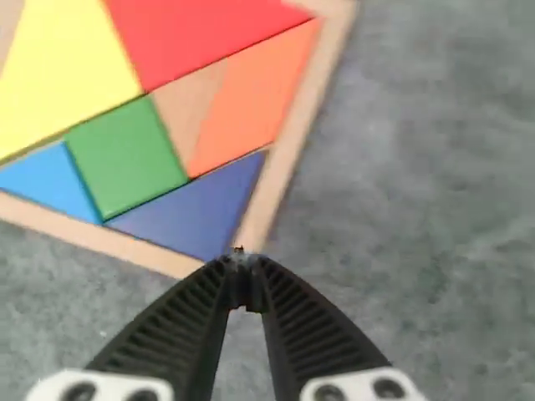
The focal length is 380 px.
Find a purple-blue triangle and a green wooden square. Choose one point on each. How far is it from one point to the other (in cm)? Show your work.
Purple-blue triangle: at (192, 220), depth ≈ 14.9 cm
Green wooden square: at (127, 162), depth ≈ 14.3 cm
Offset across the image ≈ 3.2 cm
Depth offset = 14.9 - 14.3 = 0.6 cm
Straight-line distance = √(offset across the image² + depth offset²) = √(3.2² + 0.6²) = 3.3 cm
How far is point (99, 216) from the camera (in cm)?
14.5
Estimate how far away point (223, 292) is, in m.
0.106
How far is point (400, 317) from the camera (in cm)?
16.2
